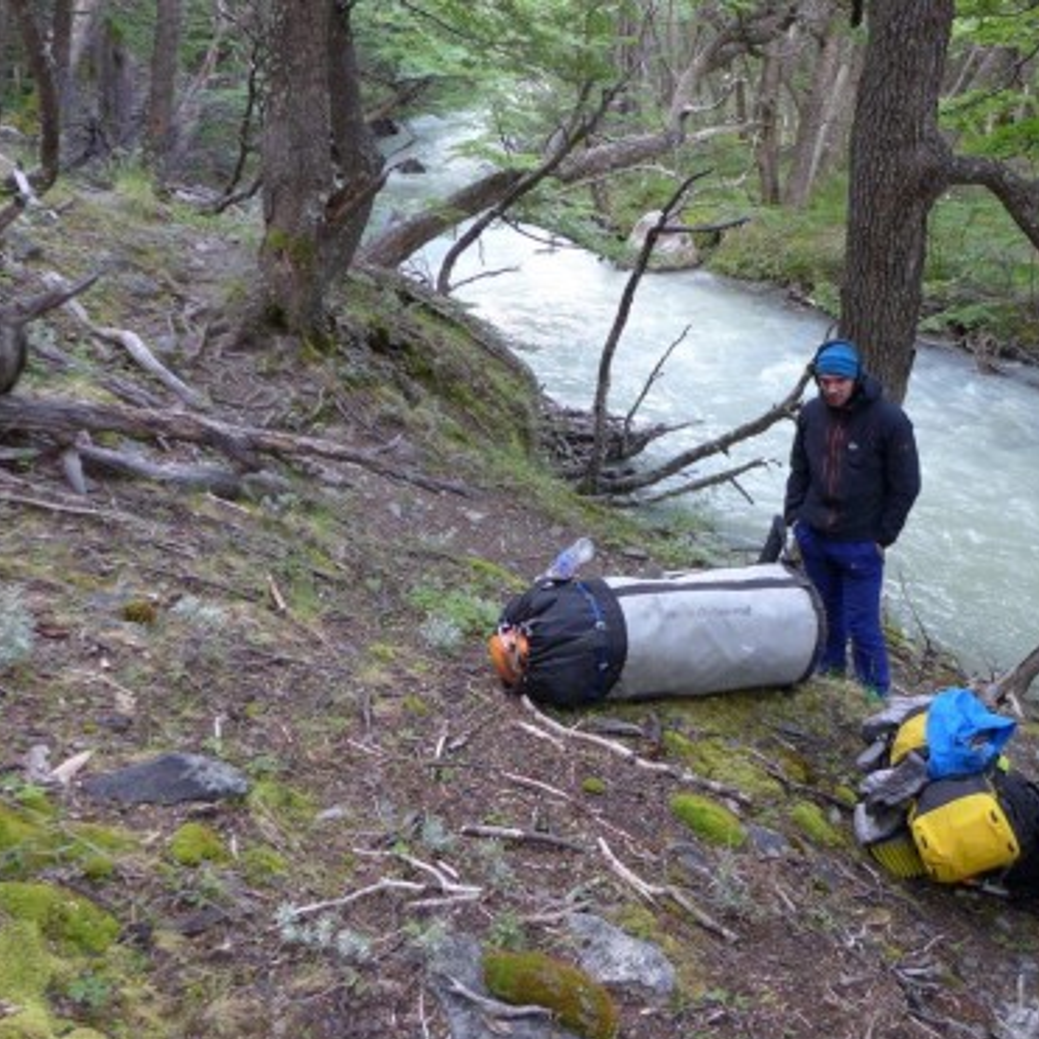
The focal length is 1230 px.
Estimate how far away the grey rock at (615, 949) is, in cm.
330.5
